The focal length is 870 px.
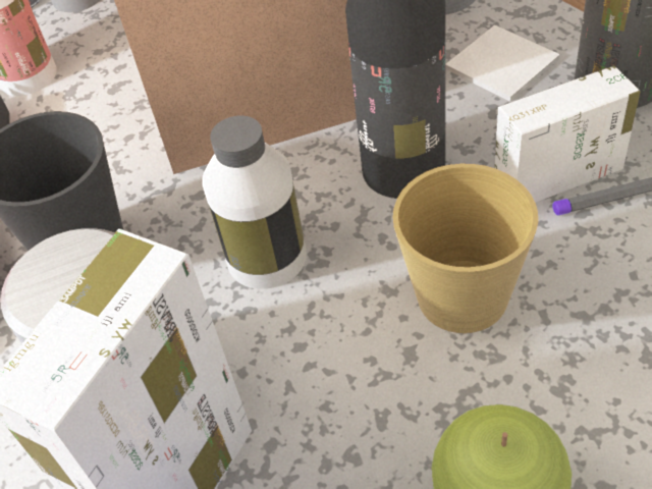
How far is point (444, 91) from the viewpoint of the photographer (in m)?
0.560

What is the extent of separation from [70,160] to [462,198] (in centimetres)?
25.9

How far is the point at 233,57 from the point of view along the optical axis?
588 millimetres

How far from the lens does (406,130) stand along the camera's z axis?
558 mm

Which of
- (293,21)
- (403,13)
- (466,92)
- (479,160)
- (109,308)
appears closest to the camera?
(109,308)

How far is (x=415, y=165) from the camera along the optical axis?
584 millimetres

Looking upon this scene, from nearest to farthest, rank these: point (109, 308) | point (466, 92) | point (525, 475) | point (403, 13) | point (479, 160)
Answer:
point (109, 308), point (525, 475), point (403, 13), point (479, 160), point (466, 92)

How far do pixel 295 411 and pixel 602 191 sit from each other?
0.827ft

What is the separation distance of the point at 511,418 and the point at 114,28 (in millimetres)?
524

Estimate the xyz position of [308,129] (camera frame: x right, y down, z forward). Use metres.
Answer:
(-0.013, -0.086, 0.657)

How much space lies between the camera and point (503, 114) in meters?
0.551

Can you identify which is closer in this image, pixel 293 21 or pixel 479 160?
pixel 293 21

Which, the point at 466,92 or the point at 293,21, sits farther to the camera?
the point at 466,92

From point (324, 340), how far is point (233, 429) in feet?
0.289

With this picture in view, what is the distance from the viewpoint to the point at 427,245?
54.4 centimetres

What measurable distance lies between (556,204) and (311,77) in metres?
0.193

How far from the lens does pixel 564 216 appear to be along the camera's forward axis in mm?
583

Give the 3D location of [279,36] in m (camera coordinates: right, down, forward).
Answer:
(-0.031, -0.140, 0.587)

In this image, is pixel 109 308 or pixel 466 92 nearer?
pixel 109 308

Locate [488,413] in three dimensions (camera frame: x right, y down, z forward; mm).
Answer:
(81, 84, 432)

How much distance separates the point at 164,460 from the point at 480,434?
0.153 meters

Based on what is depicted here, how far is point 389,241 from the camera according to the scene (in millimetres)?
584

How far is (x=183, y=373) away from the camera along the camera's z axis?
40.9 centimetres
